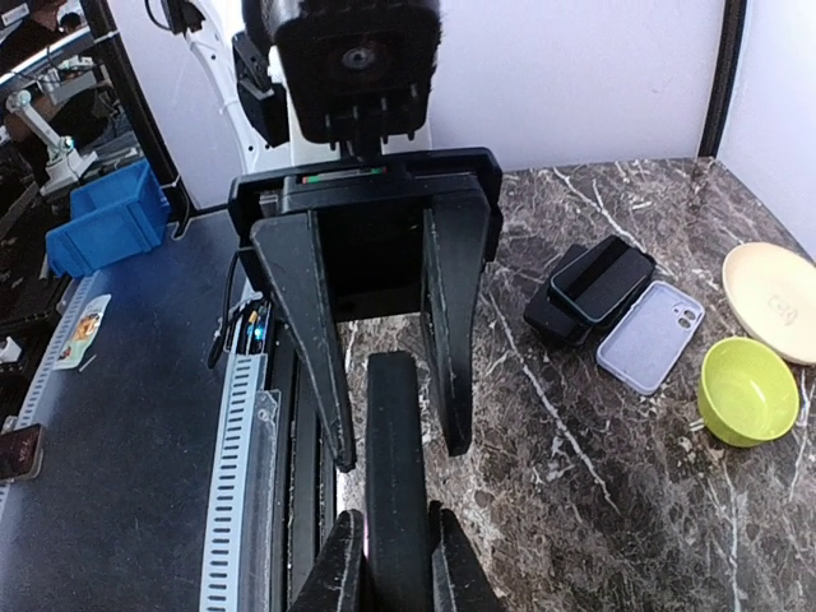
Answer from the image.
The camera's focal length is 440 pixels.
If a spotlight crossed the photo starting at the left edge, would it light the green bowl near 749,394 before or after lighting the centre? after
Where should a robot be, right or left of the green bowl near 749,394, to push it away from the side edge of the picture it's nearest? right
